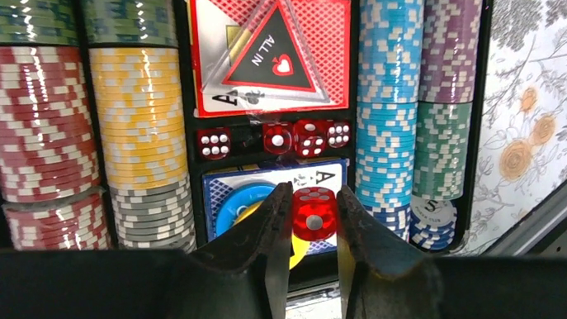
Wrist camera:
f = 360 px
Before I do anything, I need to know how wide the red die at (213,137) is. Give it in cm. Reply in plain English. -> Probably around 1.7 centimeters.
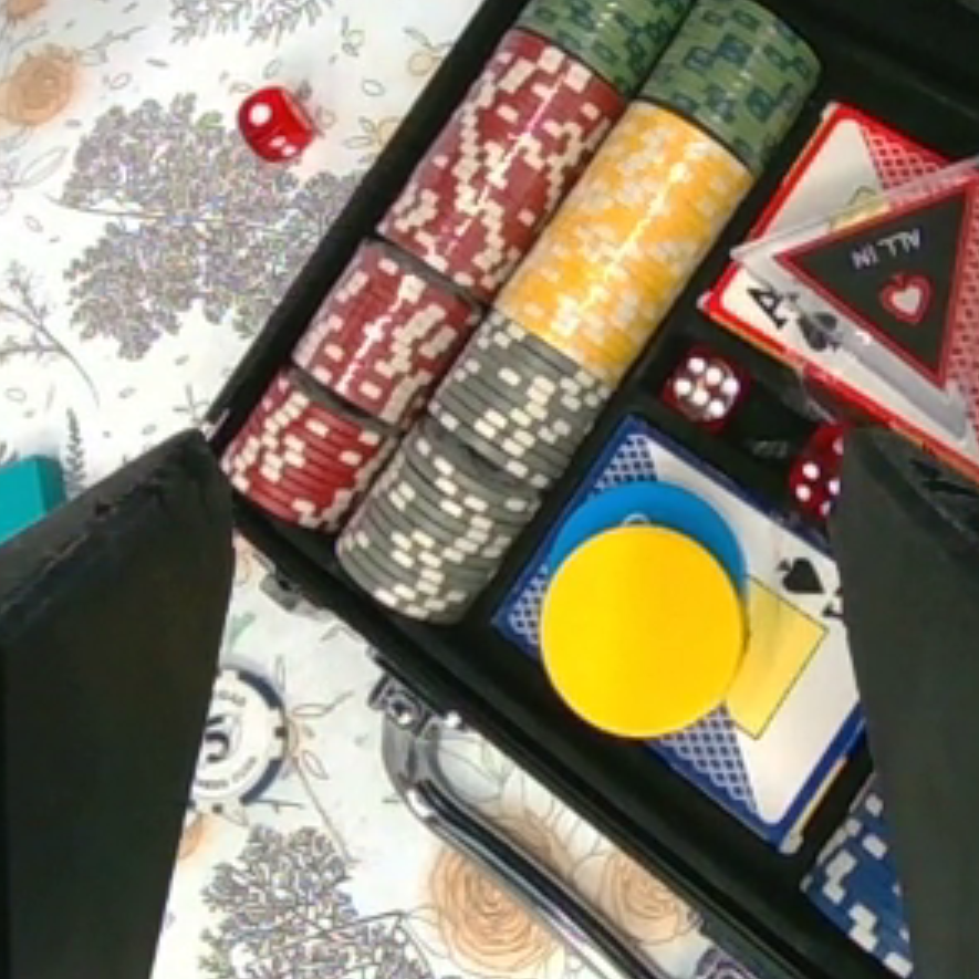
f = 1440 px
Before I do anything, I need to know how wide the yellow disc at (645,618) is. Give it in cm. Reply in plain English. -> Probably around 4.9 centimeters.
